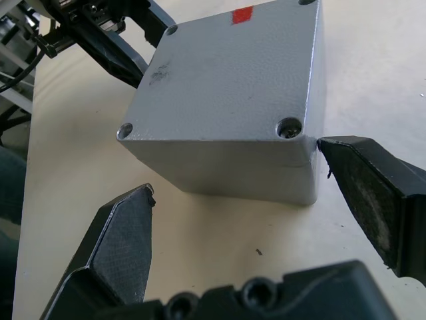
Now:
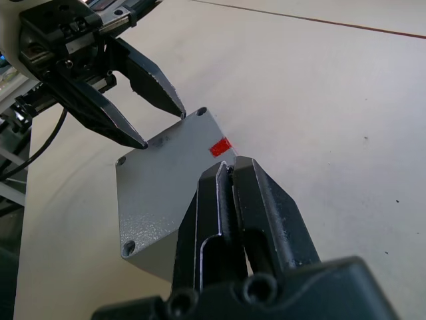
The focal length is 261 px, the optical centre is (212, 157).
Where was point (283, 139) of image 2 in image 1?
[381, 76]
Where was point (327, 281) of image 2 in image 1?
on the gripper
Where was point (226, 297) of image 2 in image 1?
on the gripper
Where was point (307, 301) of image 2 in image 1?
on the gripper
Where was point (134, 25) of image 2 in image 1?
out of view
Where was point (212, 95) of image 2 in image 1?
hidden
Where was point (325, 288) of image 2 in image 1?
on the gripper
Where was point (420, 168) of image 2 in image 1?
out of view
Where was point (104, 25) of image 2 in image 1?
out of view
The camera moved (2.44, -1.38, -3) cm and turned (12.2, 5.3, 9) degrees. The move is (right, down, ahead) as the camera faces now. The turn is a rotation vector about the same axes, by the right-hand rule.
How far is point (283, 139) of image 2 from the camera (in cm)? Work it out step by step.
Match in image 1: (381, 76)
Lens distortion: small
Without the rotation = (381, 76) rotated by (-12.2, -5.3, -9) degrees = (333, 115)
Parallax in x = 333 - 283 = 50 px
Pixels from centre = 333 - 212 = 121 px
Depth = (focal length · move right - pixels from centre · move ahead) / parallax = (261 · 2.44 - 121 · (-3)) / 50 = (636.84 - (-363)) / 50 = 999.84 / 50 = 20.0 cm
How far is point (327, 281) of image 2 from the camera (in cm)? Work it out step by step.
Match in image 1: it moves with the camera, so can't triangulate
Depth ≈ 4.9 cm
